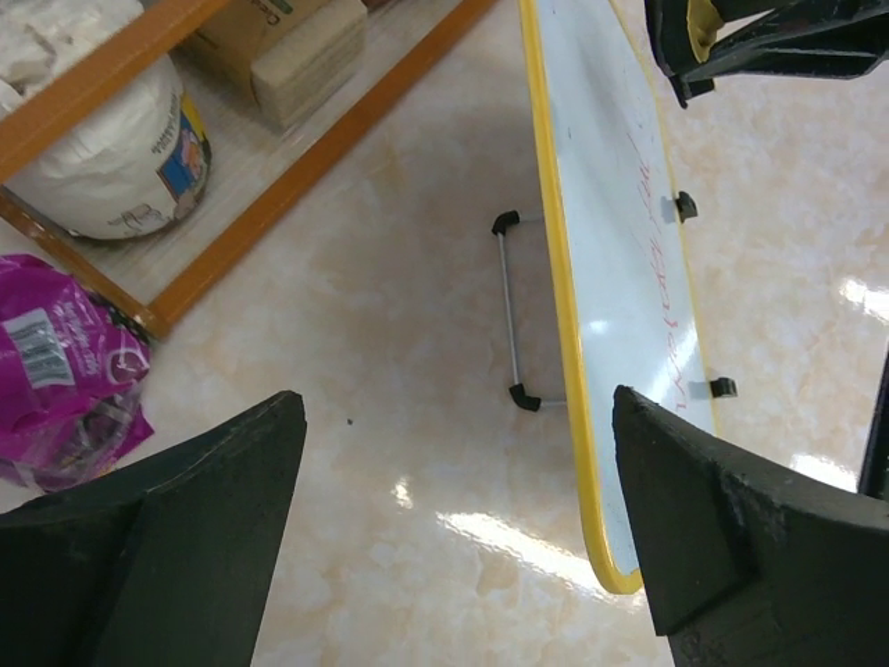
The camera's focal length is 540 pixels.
Am I, at my fingertips, closer than 5cm to the whiteboard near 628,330?
Nope.

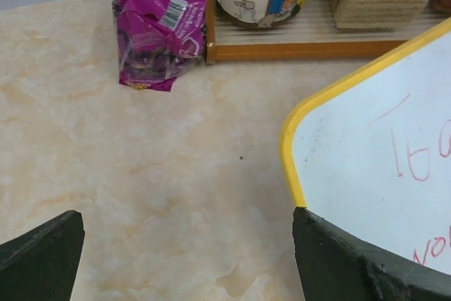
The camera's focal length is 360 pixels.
Am I, at my fingertips, closer than 9cm to the whiteboard near 377,148?
Nope.

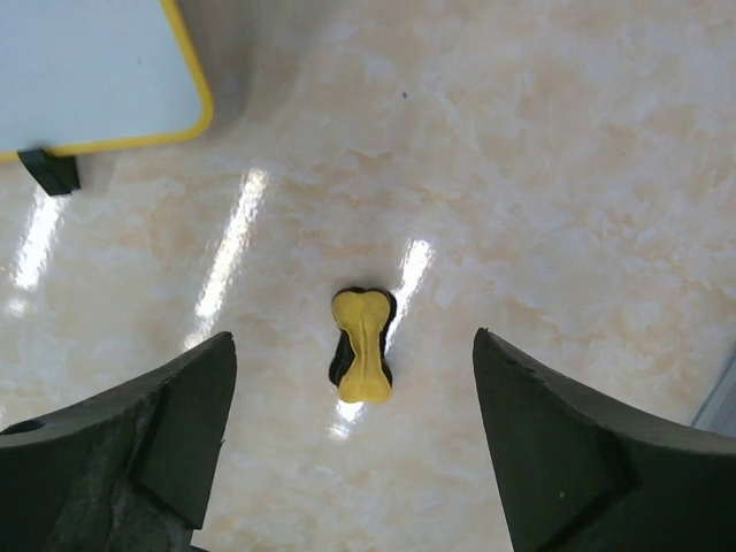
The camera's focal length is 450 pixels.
Am I, at my fingertips, closer than 24cm to the whiteboard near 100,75?
Yep.

